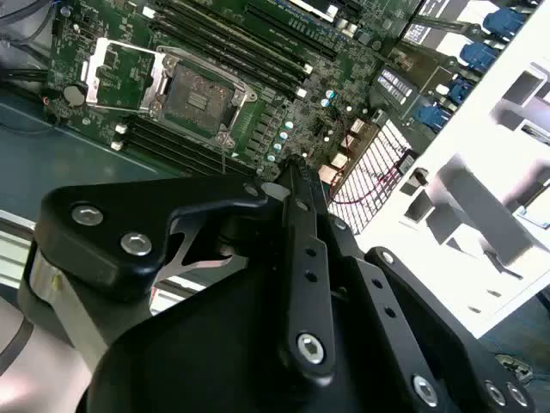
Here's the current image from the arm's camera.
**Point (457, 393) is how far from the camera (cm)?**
8.1 cm

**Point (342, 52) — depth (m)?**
0.311 m

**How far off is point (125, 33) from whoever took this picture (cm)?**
31.0 cm

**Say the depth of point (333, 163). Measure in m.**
0.339 m

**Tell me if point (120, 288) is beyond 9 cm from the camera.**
no

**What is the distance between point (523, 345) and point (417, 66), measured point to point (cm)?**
215.3 cm

